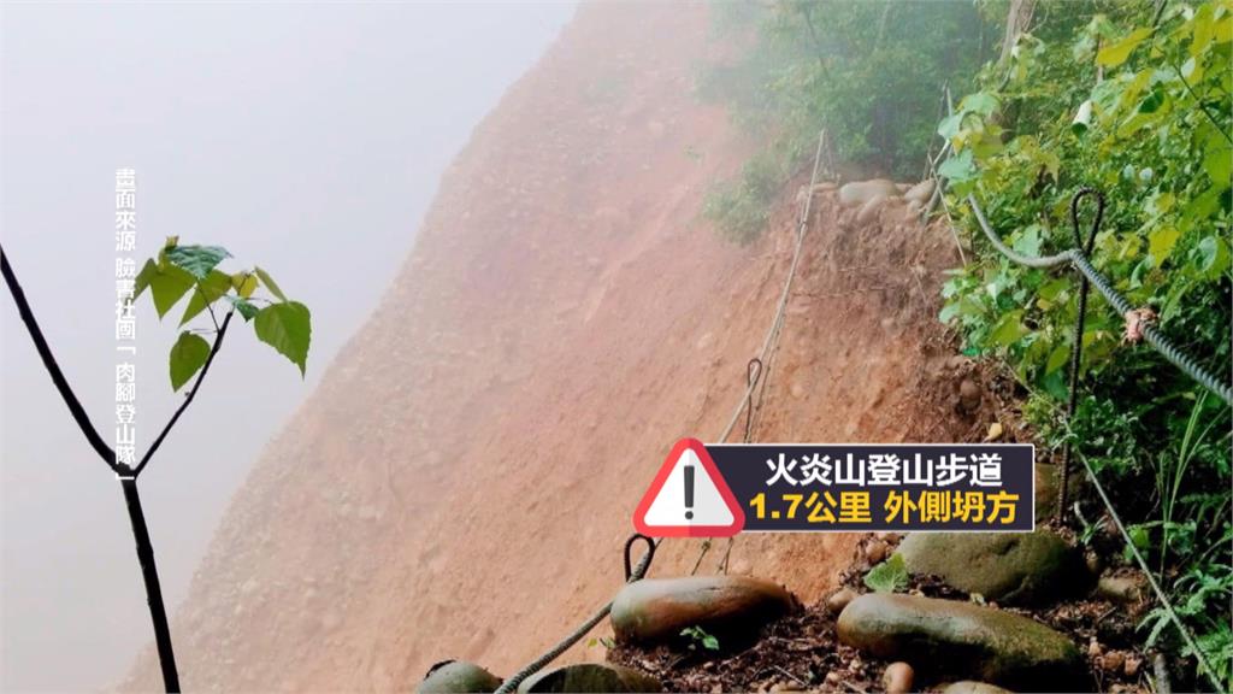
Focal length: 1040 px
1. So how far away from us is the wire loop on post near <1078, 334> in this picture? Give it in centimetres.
approximately 253.5 cm
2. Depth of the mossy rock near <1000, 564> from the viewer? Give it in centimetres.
approximately 265.1 cm
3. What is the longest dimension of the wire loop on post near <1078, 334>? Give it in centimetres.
approximately 83.5 cm
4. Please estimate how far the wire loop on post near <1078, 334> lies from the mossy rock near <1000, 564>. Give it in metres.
approximately 0.618 m
